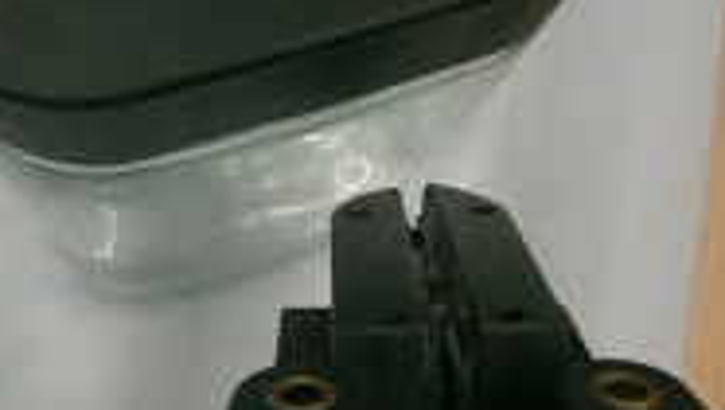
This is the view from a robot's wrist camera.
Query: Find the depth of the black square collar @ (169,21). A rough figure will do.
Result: 7 centimetres
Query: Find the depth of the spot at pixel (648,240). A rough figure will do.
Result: 17 centimetres
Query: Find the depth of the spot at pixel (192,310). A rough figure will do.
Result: 15 centimetres
